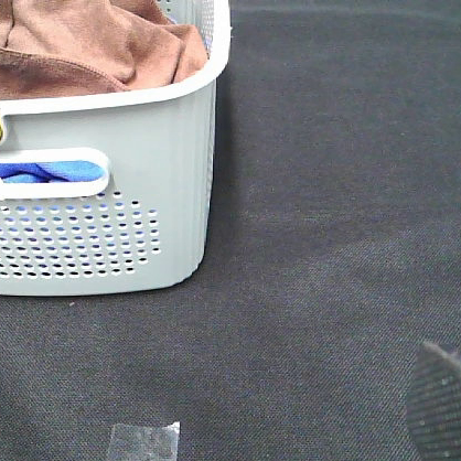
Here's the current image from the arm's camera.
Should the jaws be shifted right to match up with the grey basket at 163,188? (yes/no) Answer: no
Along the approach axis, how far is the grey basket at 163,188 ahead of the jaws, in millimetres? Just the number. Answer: 225
